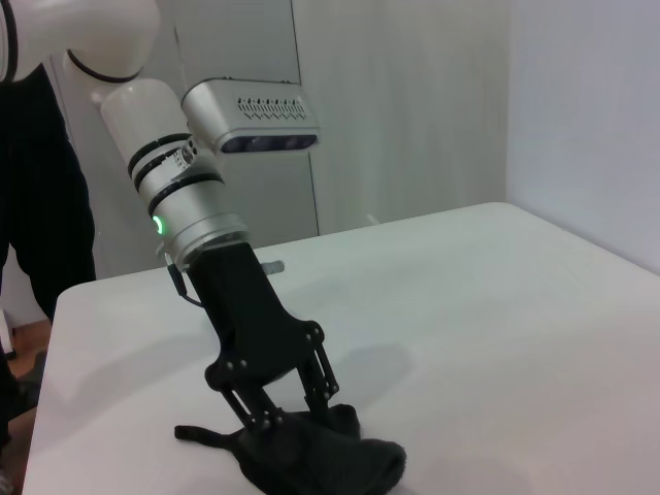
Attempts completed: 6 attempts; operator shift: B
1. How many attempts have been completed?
6 attempts
2. Please report the distance between the lens and the rag at (330, 462). [metres] Leave out the unit.
0.381
3. the surface at (602, 367) or the surface at (114, 268) nearer to camera
surface at (602, 367)
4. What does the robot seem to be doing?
The robot arm seems to be picking up or handling a dark cloth-like item.
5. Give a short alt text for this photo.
White robot arm with black gripper over dark fabric
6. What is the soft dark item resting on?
It is resting on a white table, under the gripper.
